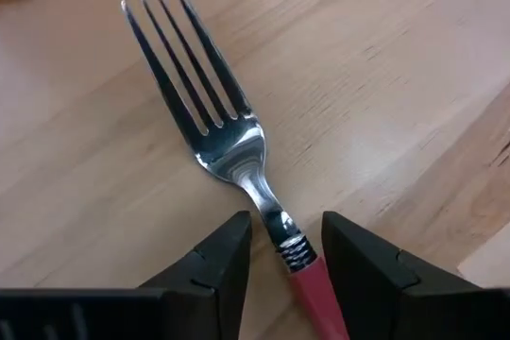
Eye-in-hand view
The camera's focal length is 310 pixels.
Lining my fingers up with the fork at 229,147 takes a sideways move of 21 mm to the left.
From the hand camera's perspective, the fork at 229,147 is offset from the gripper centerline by 27 mm up.
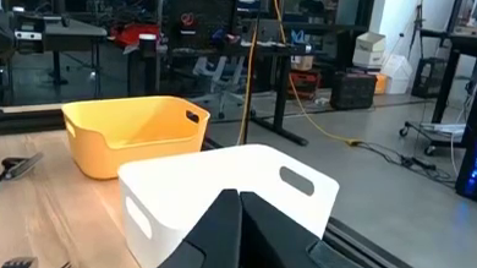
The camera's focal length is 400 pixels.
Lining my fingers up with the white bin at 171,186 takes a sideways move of 47 mm to the left.
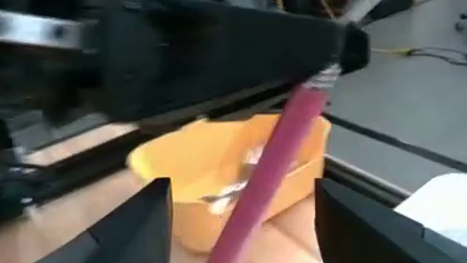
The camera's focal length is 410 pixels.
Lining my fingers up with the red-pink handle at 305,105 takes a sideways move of 18 mm to the right.
